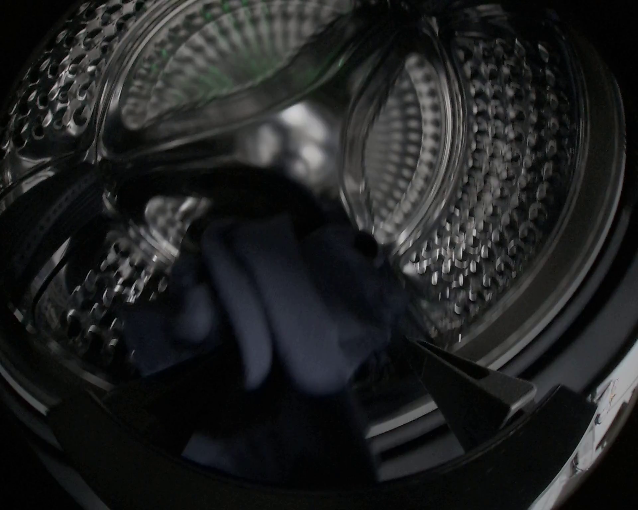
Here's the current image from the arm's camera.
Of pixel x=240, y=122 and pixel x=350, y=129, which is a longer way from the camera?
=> pixel x=350, y=129
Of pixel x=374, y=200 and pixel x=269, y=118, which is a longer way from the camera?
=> pixel x=374, y=200
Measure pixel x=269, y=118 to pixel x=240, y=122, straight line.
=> 2.7 centimetres
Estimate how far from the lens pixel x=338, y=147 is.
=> 15.7 centimetres
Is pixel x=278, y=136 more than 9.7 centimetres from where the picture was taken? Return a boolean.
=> true
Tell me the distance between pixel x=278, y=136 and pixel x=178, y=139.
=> 10.3 centimetres
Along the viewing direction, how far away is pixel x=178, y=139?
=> 12.1 centimetres
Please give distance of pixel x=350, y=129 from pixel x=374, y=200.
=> 9.7 centimetres
